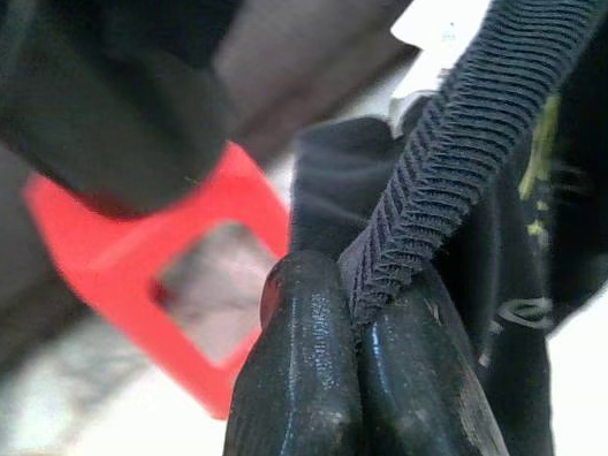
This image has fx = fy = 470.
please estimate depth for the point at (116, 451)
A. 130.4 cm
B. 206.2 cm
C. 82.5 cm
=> C
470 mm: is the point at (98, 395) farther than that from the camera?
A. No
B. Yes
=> B
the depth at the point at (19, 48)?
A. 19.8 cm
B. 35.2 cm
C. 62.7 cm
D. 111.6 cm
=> B
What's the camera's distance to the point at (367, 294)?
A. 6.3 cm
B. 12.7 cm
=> A
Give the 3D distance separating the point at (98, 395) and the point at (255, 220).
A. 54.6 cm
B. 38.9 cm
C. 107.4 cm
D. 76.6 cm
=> A
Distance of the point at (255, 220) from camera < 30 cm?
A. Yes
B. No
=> B
